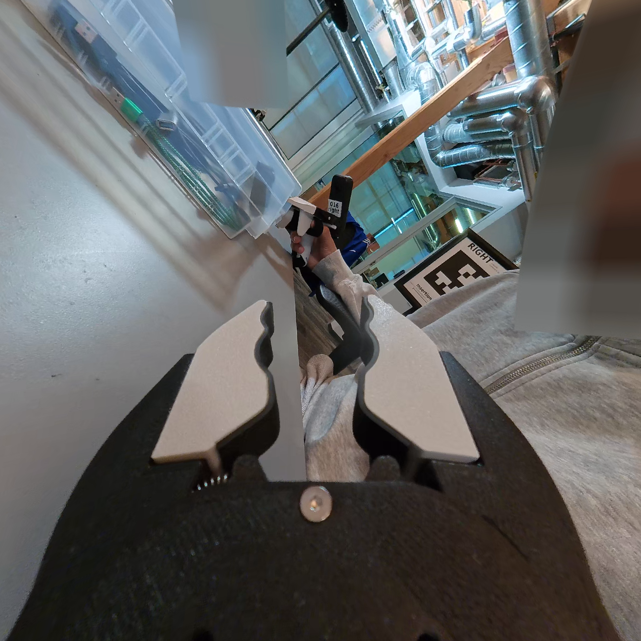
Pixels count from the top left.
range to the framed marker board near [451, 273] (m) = 0.91
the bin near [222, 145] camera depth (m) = 0.34
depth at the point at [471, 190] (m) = 3.64
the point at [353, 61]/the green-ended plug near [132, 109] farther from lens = point at [353, 61]
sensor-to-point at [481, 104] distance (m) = 2.40
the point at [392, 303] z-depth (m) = 2.93
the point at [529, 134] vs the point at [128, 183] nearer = point at [128, 183]
